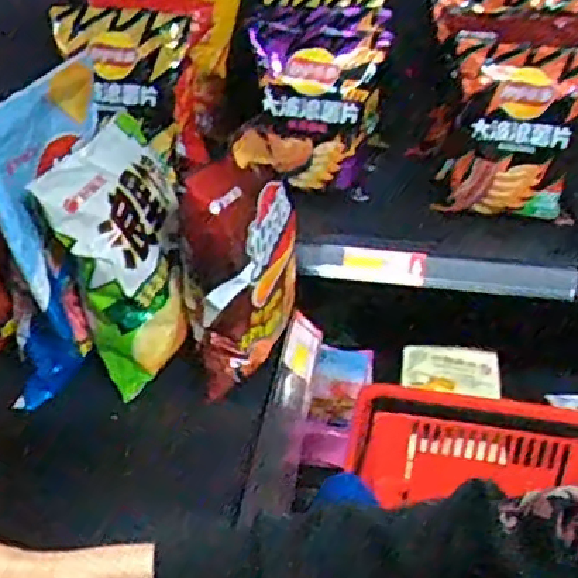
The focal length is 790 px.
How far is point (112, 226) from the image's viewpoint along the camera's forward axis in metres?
0.642

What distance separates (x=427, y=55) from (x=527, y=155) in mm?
180

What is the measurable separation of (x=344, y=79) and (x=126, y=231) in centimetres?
38.3

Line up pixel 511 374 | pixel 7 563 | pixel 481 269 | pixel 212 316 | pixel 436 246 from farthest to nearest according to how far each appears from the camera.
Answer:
pixel 511 374, pixel 436 246, pixel 481 269, pixel 212 316, pixel 7 563

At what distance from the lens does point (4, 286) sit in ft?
2.327

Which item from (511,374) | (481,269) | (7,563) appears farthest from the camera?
(511,374)

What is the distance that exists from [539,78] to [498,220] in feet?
0.551

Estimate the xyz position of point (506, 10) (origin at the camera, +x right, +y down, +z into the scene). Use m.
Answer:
(0.283, -0.362, 1.043)

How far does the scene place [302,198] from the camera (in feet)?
3.222

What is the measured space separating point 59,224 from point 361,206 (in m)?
0.463

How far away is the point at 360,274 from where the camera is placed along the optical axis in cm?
91.0

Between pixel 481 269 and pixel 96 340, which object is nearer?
pixel 96 340

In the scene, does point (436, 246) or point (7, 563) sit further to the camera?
point (436, 246)

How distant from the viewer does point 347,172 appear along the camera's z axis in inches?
38.41

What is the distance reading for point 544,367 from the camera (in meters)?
1.119

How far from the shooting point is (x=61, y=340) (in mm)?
698

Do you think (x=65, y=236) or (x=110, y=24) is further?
(x=110, y=24)

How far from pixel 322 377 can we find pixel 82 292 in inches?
17.70

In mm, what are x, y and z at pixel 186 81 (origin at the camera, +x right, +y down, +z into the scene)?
(-129, -262, 1007)

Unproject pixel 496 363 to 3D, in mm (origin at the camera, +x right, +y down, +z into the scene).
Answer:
(294, 105, 1118)

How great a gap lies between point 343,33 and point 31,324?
499 mm

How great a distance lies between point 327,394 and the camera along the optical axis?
3.459 feet

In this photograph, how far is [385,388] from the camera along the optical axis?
91.9 cm
